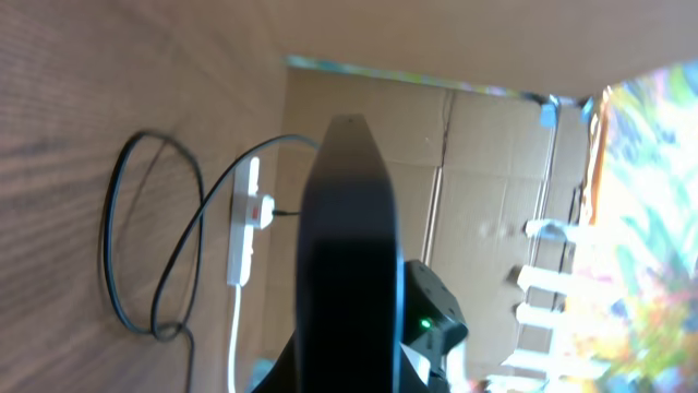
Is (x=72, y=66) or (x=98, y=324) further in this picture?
(x=98, y=324)

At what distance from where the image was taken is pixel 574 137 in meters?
1.001

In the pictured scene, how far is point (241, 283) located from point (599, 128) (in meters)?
1.038

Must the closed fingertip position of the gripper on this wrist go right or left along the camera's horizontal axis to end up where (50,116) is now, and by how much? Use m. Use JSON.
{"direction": "left", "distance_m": 0.157}

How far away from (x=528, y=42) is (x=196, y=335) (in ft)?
2.334

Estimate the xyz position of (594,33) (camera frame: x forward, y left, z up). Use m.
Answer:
(0.565, -0.395, 0.264)

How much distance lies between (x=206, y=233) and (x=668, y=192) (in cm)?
126.3

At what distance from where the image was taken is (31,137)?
17.5 centimetres

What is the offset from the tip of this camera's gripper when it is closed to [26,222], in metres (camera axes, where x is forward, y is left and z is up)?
(0.082, 0.162, 0.021)

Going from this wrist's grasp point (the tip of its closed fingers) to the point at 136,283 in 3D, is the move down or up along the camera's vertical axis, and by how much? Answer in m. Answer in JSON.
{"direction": "down", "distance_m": 0.037}

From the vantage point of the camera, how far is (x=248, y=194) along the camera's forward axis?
1.801 ft

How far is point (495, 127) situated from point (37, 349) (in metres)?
1.019

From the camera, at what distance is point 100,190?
232 mm

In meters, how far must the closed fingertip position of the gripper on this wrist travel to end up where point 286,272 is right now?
0.915

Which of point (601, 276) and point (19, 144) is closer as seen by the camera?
point (19, 144)

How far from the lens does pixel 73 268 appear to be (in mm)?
214

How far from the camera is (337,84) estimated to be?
3.116ft

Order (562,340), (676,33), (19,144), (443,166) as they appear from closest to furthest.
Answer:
(19,144), (676,33), (443,166), (562,340)

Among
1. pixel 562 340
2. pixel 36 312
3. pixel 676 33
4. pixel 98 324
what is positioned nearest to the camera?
pixel 36 312

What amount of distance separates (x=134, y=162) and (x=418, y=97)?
816 mm

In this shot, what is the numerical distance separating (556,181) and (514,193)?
13.0 centimetres

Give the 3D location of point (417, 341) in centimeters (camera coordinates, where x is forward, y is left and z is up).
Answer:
(24.4, -4.7, -9.9)

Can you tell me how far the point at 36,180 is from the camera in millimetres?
181

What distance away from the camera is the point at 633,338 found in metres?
1.077

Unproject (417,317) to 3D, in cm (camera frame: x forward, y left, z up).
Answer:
(24.7, -4.7, -8.4)

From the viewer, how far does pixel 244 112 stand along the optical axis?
1.865 ft

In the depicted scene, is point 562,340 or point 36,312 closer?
point 36,312
